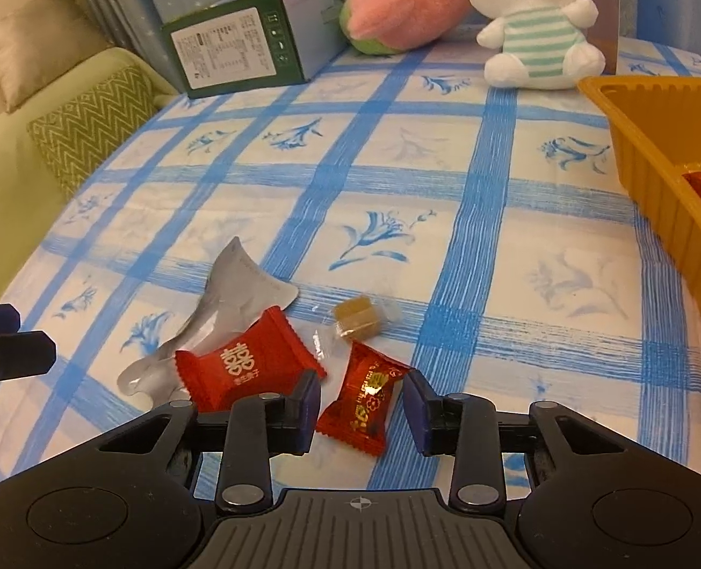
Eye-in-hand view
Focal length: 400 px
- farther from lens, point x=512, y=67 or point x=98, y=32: point x=98, y=32
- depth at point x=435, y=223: 24.6 cm
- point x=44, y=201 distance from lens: 96.9 cm
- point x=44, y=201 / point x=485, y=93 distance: 125.8 cm
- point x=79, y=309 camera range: 28.2 cm
